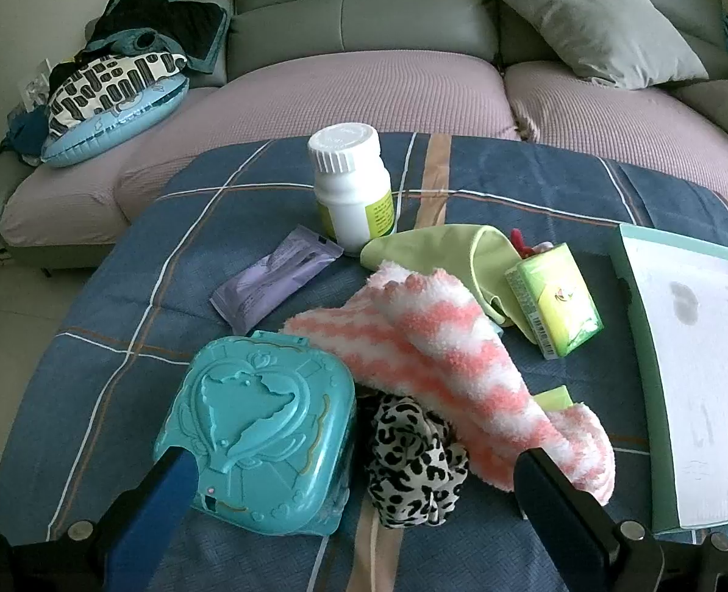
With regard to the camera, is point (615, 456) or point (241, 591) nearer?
point (241, 591)

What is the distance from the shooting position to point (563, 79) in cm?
58.9

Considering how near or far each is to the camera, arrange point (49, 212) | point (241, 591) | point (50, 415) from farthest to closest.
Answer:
point (49, 212) > point (50, 415) > point (241, 591)

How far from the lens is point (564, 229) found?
0.961 feet

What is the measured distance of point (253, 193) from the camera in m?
0.376

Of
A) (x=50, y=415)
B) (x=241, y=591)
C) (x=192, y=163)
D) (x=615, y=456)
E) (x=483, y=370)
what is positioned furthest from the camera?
(x=192, y=163)

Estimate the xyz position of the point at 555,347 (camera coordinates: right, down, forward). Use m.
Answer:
(0.117, 0.028, 0.206)

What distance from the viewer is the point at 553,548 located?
7.0 centimetres

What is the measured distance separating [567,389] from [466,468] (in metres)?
0.108

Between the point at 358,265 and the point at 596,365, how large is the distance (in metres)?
0.191

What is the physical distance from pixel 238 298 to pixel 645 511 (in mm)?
319

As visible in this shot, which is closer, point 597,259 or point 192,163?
point 597,259

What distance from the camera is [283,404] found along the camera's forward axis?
5.38 inches

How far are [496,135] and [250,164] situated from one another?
33.3 cm

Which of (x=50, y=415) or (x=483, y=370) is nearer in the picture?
(x=483, y=370)

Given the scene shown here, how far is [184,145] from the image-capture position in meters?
0.595

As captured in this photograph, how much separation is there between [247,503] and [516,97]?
750mm

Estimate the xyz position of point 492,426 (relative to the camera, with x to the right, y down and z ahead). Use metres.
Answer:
(0.045, 0.044, 0.119)

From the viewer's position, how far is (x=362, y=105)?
0.537 m

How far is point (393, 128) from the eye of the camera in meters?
0.480

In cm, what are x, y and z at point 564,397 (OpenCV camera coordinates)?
(11.2, 5.3, 18.0)

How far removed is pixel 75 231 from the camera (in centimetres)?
74.5

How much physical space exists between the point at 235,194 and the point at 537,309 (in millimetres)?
319
